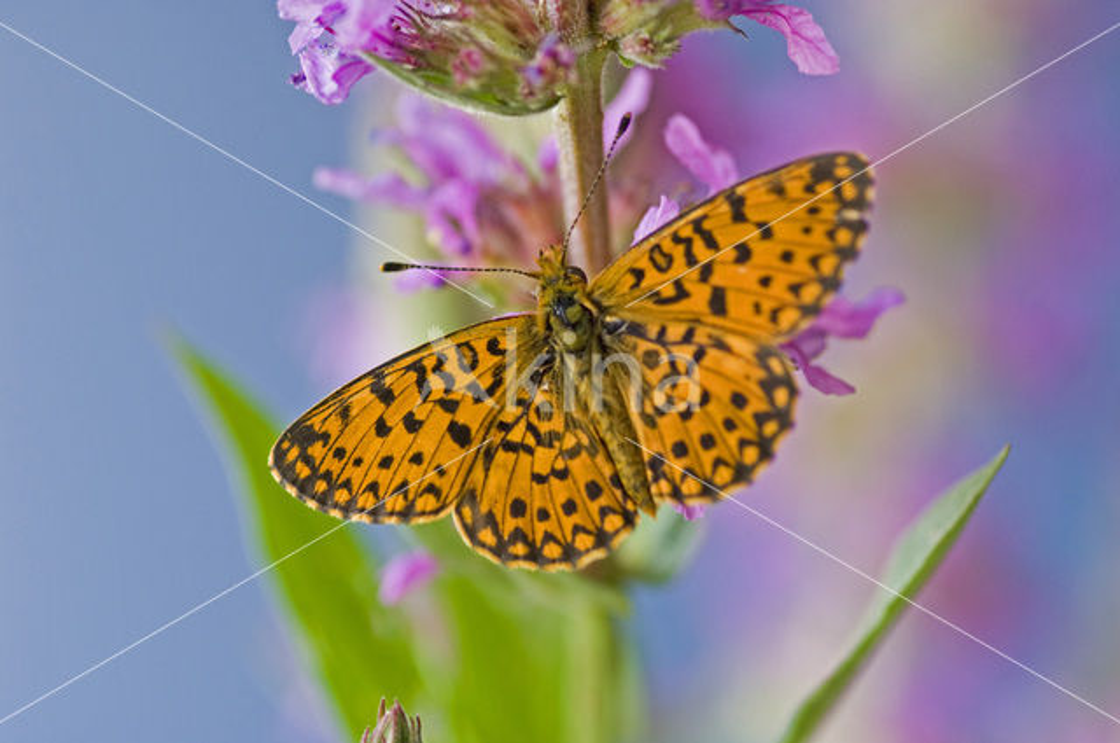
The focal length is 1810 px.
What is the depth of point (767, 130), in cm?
15.2
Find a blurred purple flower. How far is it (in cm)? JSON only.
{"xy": [475, 182], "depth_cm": 12.0}
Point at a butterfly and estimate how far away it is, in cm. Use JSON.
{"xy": [595, 383], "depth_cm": 10.6}
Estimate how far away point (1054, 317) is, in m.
0.167
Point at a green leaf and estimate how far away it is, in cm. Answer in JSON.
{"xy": [310, 563], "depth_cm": 12.8}
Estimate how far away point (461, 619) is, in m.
0.140
